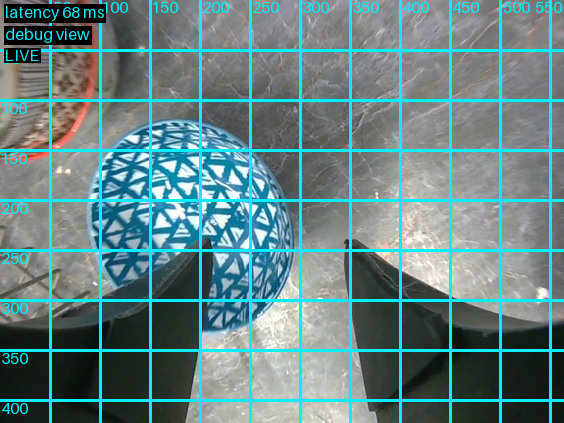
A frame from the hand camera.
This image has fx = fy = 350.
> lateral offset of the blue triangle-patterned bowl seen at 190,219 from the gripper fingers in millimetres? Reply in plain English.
53 millimeters left, more or less.
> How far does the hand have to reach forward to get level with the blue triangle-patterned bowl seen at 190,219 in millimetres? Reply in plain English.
47 millimeters along the approach axis.
